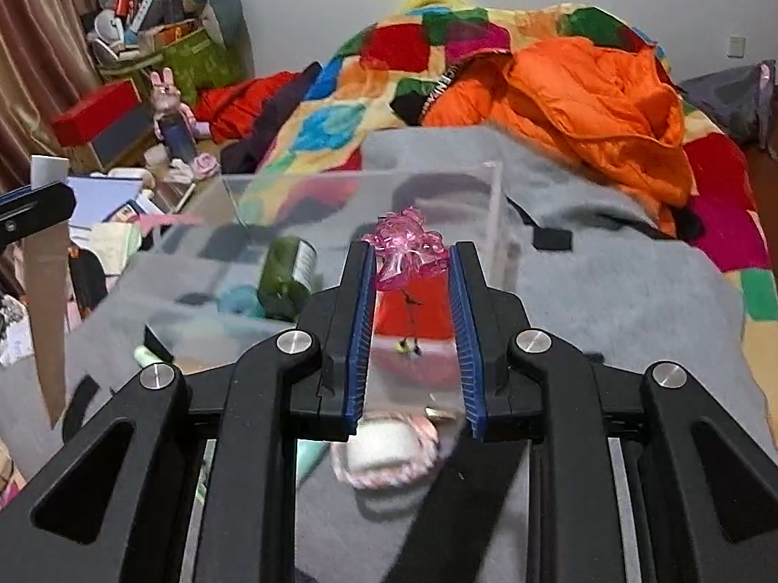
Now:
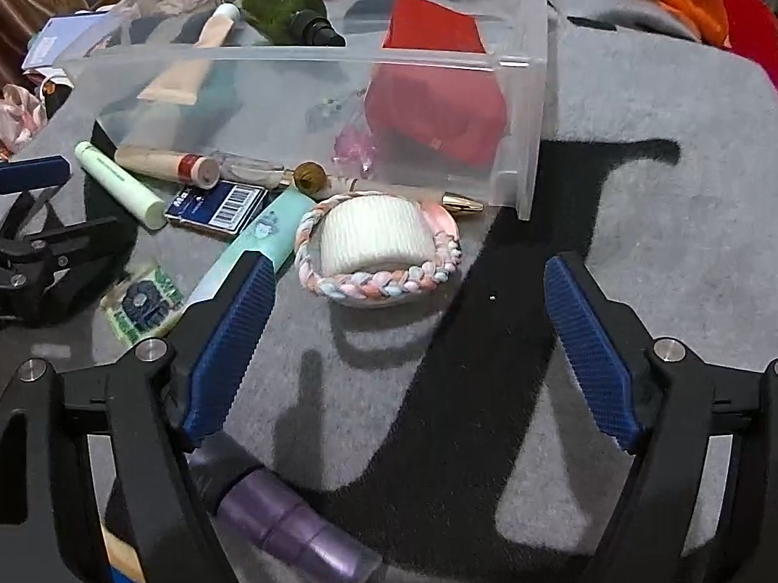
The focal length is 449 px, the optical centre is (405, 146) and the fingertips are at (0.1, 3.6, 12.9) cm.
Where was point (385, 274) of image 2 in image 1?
[388, 471]
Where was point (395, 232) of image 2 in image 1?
[394, 446]
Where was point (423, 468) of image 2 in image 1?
[419, 578]
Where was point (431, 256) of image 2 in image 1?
[418, 456]
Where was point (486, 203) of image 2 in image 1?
[458, 411]
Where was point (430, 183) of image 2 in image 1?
[417, 400]
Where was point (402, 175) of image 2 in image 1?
[398, 393]
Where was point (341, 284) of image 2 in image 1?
[362, 479]
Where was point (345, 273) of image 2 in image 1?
[364, 471]
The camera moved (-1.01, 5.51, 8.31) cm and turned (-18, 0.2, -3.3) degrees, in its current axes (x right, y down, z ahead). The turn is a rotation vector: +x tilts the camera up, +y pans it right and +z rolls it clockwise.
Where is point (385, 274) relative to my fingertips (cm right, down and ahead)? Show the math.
In image 1: (388, 471)
Lens distortion: too large to triangulate
Depth by eye: about 12.2 cm
Right of the camera = (x - centre x) * depth / focal length = (385 - 405) * 12.2 / 449 = -0.5 cm
Down from the camera = (y - centre y) * depth / focal length = (274 - 146) * 12.2 / 449 = 3.5 cm
Offset = (right, down, depth) - fingertips = (-0.5, 3.5, 12.2) - (0.1, 3.6, 12.9) = (-0.6, -0.1, -0.7) cm
Between the fingers? yes
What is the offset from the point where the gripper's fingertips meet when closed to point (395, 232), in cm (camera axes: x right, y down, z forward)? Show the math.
In image 1: (394, 446)
Lens distortion: too large to triangulate
Depth by eye: about 13.7 cm
Right of the camera = (x - centre x) * depth / focal length = (395 - 405) * 13.7 / 449 = -0.3 cm
Down from the camera = (y - centre y) * depth / focal length = (232 - 146) * 13.7 / 449 = 2.6 cm
Offset = (right, down, depth) - fingertips = (-0.3, 2.6, 13.7) - (0.1, 3.6, 12.9) = (-0.4, -1.0, 0.8) cm
Between the fingers? maybe
